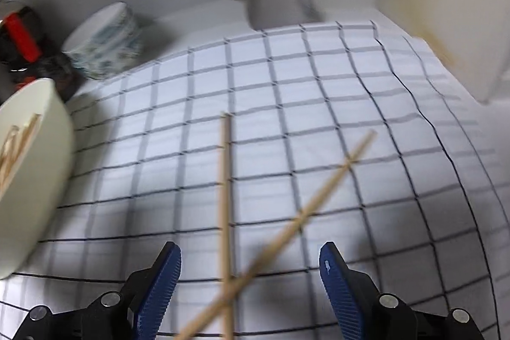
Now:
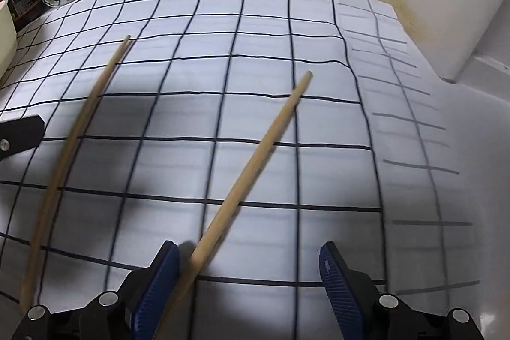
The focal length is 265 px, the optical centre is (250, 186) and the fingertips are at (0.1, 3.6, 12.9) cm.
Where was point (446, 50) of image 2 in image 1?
[480, 76]
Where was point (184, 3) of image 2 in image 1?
[258, 69]
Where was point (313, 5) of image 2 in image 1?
[371, 57]
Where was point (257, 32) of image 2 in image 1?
[342, 96]
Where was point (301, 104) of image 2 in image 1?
[407, 163]
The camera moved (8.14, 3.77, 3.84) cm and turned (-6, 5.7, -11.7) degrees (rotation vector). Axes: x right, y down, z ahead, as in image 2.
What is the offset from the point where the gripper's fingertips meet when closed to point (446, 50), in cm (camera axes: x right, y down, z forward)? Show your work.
Match in image 1: (480, 76)
Lens distortion: too large to triangulate
Estimated depth ≈ 17.6 cm
Right of the camera ≈ 18.9 cm
Down from the camera ≈ -13.2 cm
Offset = (right, down, depth) - fingertips = (18.9, -13.2, 17.6) - (0.1, 3.6, 12.9) = (18.8, -16.8, 4.7) cm
Is that point where the fingertips would close? no
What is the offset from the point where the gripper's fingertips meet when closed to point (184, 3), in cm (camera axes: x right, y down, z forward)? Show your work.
Match in image 1: (258, 69)
Lens distortion: too large to triangulate
Estimated depth ≈ 22.6 cm
Right of the camera ≈ -7.0 cm
Down from the camera ≈ -19.6 cm
Offset = (right, down, depth) - fingertips = (-7.0, -19.6, 22.6) - (0.1, 3.6, 12.9) = (-7.1, -23.2, 9.7) cm
Is that point where the fingertips would close? no
